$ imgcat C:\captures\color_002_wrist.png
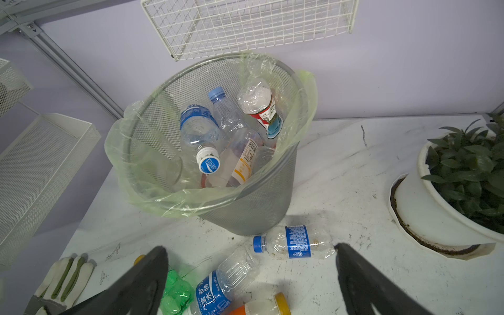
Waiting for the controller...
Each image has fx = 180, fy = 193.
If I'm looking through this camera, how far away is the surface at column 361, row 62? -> 0.420 m
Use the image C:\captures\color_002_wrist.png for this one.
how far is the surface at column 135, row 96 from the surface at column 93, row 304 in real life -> 0.698 m
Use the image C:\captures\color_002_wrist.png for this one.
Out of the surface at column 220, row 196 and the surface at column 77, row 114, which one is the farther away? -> The surface at column 77, row 114
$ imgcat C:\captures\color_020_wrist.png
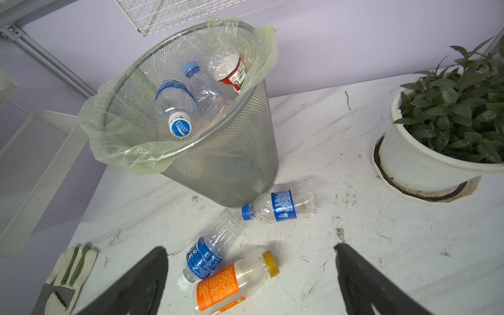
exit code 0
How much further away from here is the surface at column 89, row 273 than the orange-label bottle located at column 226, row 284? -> 0.155 m
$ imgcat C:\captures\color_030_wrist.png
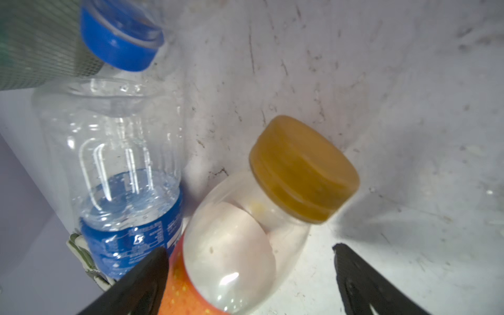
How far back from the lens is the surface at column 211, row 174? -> 0.134 m
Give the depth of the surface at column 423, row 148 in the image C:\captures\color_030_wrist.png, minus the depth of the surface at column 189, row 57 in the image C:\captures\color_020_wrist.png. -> -0.277 m
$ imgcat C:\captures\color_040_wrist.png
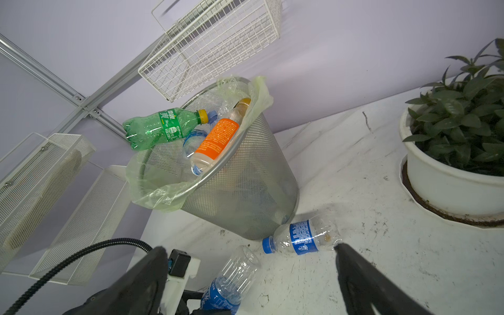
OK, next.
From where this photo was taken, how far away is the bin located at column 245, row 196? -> 0.295 m
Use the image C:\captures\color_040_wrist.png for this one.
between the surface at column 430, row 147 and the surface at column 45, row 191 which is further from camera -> The surface at column 45, row 191
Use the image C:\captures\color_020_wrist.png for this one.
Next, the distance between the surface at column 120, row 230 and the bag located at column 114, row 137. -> 0.388 m
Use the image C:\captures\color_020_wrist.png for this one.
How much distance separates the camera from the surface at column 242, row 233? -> 0.406 m
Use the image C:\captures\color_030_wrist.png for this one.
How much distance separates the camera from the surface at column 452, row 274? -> 0.084 m
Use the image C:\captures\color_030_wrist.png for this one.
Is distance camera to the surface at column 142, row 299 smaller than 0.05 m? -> No
